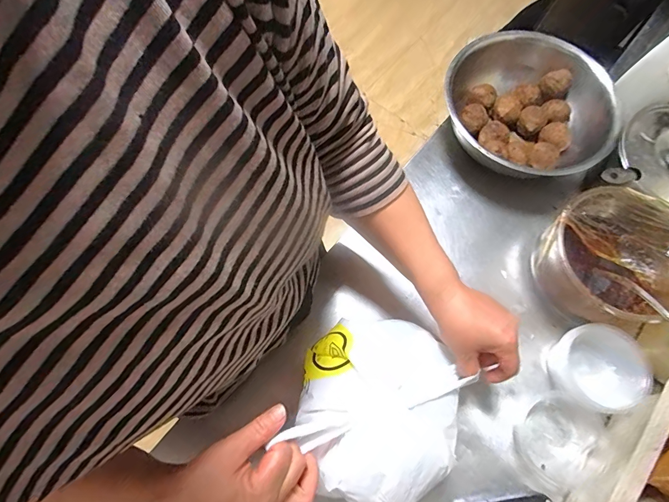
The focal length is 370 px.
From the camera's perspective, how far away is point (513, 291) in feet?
1.80

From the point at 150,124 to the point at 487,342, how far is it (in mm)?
353

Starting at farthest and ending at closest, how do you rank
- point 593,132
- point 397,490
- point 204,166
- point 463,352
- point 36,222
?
point 593,132 > point 463,352 > point 397,490 > point 204,166 > point 36,222

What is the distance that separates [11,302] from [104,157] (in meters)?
0.07

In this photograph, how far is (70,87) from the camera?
142 mm

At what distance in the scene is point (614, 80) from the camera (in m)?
0.59

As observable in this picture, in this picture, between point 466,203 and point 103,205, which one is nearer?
point 103,205

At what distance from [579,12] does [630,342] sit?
964mm

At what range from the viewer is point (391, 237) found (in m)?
0.39

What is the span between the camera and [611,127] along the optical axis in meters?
0.56

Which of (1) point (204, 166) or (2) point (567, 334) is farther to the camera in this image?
(2) point (567, 334)

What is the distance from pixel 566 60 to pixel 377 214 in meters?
0.49

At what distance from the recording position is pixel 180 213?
19.3cm

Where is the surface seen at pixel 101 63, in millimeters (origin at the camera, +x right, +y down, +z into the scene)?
(-93, -75, 150)

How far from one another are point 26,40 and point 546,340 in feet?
1.94

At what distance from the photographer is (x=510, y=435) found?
48.3 centimetres

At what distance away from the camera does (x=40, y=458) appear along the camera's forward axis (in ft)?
0.66

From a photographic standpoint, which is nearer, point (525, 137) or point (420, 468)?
point (420, 468)

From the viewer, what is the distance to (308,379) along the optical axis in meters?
0.41

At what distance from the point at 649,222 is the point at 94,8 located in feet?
2.02

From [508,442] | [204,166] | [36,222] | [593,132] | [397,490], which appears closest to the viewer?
[36,222]

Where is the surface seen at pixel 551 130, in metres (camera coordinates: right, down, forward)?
(0.349, -0.193, 0.600)

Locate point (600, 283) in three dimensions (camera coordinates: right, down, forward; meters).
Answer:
(0.372, 0.045, 0.519)
